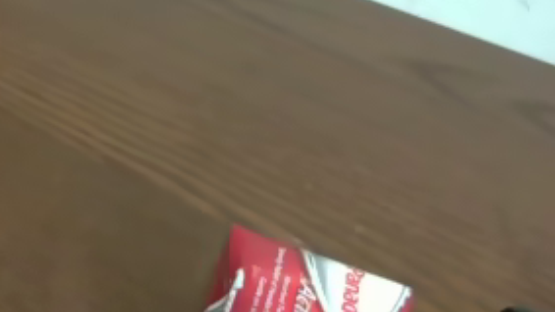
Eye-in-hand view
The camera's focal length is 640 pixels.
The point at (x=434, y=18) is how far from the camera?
It's roughly 23.7 in from the lens.
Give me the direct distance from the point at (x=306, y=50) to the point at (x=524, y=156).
It's about 6.8 in.
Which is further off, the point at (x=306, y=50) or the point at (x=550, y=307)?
I think the point at (x=306, y=50).
